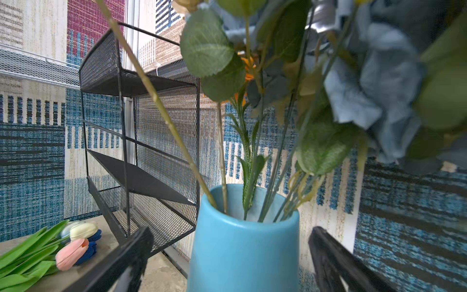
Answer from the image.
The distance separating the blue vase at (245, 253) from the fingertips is 1.2 centimetres.
